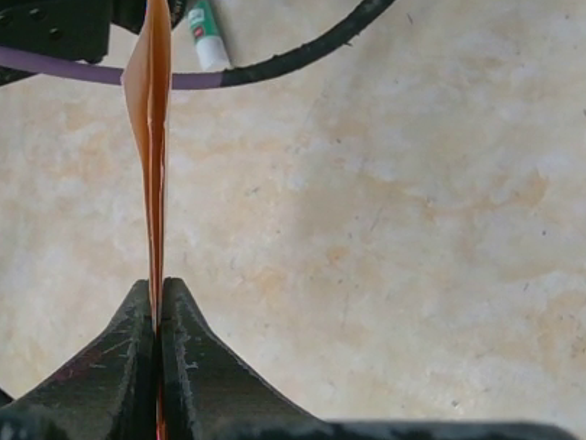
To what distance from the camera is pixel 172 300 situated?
0.123 meters

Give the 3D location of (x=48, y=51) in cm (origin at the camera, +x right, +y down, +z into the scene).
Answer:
(-10.1, -7.0, 24.6)

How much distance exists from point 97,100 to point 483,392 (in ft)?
1.164

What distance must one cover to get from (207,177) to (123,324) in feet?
1.128

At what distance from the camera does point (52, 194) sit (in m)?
0.509

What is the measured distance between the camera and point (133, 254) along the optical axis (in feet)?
1.519

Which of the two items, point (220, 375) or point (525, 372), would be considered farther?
point (525, 372)

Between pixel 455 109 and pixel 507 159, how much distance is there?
0.041m

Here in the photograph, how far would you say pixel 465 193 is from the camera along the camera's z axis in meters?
0.370

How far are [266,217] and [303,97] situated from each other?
0.083m

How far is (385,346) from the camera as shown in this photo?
1.233 feet

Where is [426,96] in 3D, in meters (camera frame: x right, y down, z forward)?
(0.076, -0.073, 0.387)

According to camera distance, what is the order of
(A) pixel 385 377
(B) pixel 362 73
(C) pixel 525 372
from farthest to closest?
1. (B) pixel 362 73
2. (A) pixel 385 377
3. (C) pixel 525 372

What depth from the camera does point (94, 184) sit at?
49.0cm

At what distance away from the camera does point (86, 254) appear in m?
0.483

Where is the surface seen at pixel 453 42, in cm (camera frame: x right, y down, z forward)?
(9.1, -10.4, 38.4)

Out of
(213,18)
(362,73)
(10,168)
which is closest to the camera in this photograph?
(362,73)

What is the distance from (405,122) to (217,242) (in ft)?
0.479

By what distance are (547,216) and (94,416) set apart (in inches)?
12.65

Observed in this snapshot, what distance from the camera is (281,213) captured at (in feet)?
1.363

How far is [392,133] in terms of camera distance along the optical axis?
392mm

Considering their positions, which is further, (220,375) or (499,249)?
(499,249)

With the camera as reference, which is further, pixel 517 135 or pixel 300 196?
pixel 300 196
